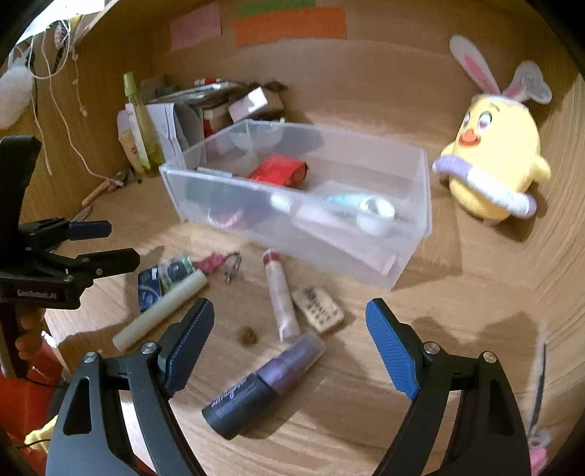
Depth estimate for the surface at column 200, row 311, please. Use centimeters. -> About 9.5 centimeters
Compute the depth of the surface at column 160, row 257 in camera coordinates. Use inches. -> About 8.7 inches
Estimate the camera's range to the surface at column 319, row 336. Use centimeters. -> About 15.6 centimeters
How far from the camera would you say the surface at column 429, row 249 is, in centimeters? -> About 20.6 centimeters
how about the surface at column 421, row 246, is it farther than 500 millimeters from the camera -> No
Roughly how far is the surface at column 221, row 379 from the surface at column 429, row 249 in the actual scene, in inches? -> About 9.0 inches
